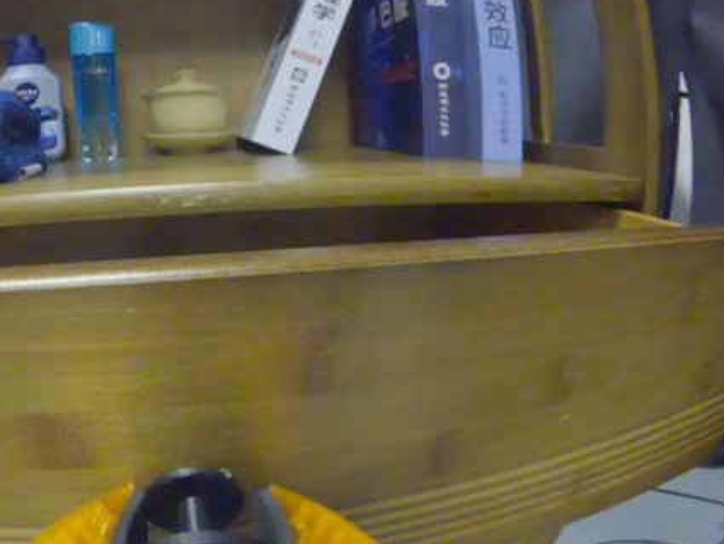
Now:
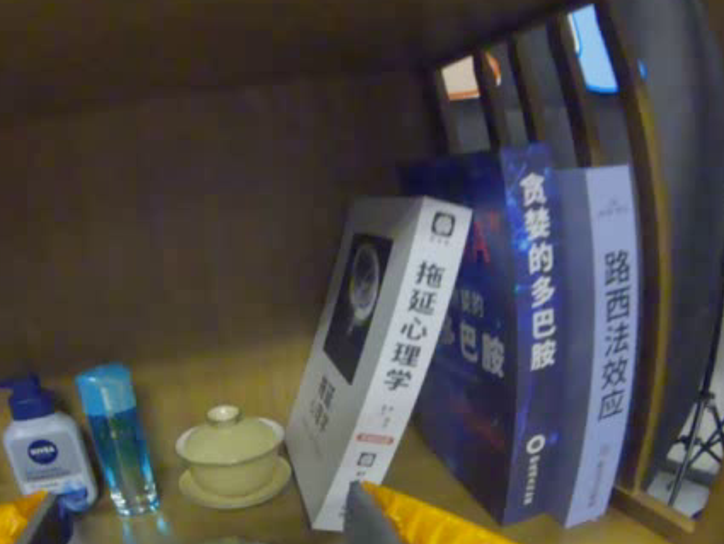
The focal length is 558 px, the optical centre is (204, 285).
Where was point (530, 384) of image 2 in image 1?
[428, 19]
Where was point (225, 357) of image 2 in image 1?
[193, 55]
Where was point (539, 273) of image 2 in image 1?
out of view
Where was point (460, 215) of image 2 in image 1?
out of view
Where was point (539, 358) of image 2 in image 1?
out of view
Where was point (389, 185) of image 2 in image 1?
out of view
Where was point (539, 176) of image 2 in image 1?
out of view
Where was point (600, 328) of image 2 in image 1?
out of view
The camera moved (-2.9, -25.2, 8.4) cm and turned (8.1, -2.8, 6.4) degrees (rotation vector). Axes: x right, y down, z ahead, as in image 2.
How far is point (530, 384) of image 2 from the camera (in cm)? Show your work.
In image 1: (428, 19)
Lens distortion: too large to triangulate
Estimated depth ≈ 27.1 cm
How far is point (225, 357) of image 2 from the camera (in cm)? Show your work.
In image 1: (193, 55)
Lens distortion: too large to triangulate
Estimated depth ≈ 47.3 cm
